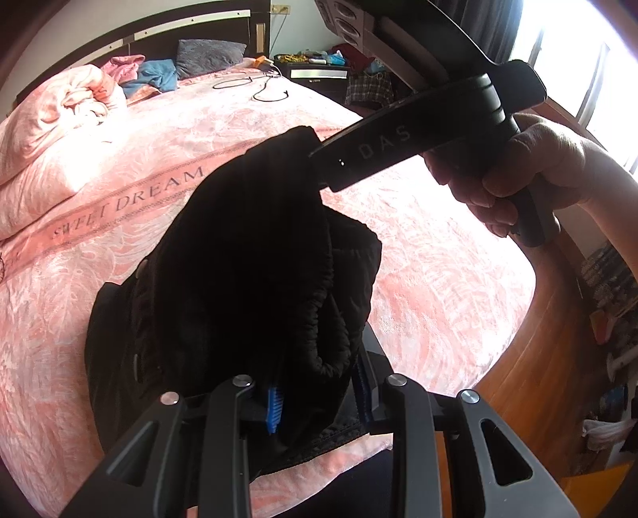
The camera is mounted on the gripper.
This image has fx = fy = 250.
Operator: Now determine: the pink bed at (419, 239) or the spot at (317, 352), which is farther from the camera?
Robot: Probably the pink bed at (419, 239).
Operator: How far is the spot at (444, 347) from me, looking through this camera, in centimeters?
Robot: Somewhere near 27.3 cm.
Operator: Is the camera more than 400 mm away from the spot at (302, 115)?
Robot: Yep
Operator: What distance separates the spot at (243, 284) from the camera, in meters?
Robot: It's roughly 0.103 m from the lens.
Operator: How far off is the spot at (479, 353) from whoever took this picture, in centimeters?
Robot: Looks like 27.5 cm.
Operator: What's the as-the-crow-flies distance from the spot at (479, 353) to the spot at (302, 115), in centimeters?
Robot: Straight line: 73.4 cm.
